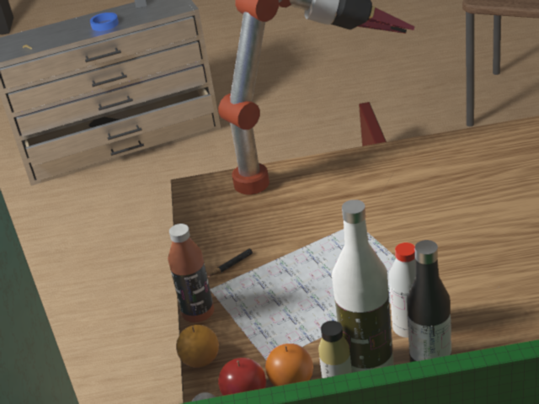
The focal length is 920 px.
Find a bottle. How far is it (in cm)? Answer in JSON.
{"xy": [189, 276], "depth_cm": 144.4}
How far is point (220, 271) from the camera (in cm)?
158.8
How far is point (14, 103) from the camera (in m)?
3.09
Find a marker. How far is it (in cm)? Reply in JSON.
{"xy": [232, 262], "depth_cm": 159.9}
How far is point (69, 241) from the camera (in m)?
2.99
